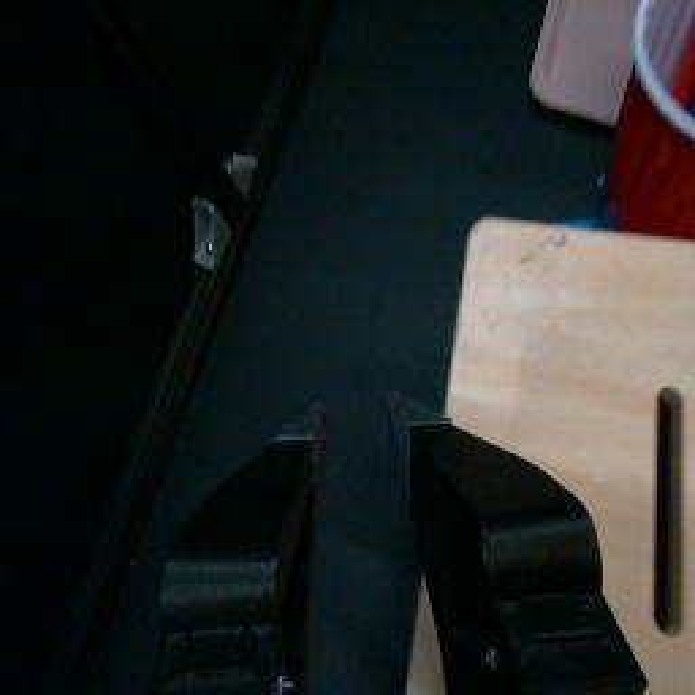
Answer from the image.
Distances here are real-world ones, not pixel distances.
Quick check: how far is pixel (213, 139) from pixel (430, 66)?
23.8 centimeters
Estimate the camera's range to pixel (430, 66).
45.7 centimeters
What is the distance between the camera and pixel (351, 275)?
40.5 centimeters
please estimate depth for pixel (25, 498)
30.4 centimeters
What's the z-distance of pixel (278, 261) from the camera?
43.0 centimeters
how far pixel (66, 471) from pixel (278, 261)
22.8 centimeters
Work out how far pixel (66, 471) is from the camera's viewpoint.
33.0 centimeters
